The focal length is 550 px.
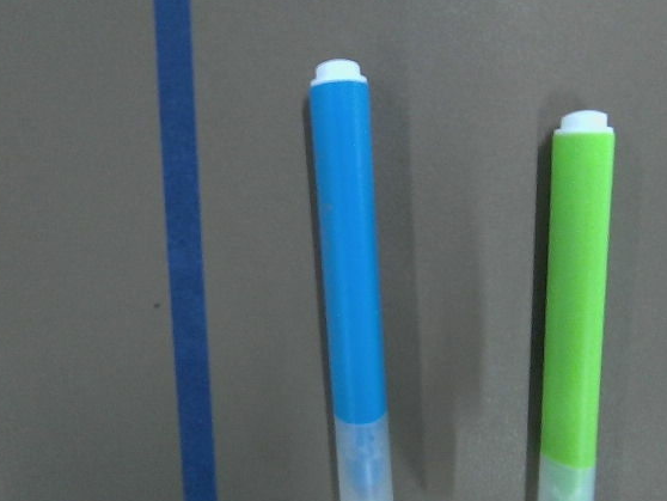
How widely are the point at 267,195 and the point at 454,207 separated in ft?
0.177

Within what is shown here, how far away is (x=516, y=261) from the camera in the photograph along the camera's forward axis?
160mm

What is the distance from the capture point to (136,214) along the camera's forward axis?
0.159m

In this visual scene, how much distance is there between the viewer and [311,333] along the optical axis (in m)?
0.164

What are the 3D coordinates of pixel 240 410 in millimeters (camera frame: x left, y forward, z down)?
(28, 167, 48)

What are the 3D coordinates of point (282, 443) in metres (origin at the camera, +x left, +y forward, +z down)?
(0.015, 0.168, 0.058)

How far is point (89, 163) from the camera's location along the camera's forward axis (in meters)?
0.158

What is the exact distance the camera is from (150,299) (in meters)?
0.163

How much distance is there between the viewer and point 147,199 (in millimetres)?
159

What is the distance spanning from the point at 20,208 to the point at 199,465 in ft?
0.301

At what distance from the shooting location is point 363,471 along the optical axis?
0.516 feet

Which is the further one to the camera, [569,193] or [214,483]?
[214,483]

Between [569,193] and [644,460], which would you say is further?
[644,460]

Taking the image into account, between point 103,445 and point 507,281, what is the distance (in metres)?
0.130

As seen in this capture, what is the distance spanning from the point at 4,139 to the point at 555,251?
0.158m

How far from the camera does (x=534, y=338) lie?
0.534 feet

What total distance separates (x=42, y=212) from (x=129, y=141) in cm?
3.3

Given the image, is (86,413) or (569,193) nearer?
(569,193)

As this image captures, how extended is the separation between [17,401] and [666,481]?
19.9 cm

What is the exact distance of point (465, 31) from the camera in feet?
0.497

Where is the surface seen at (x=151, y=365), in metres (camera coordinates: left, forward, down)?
(0.054, 0.165, 0.034)
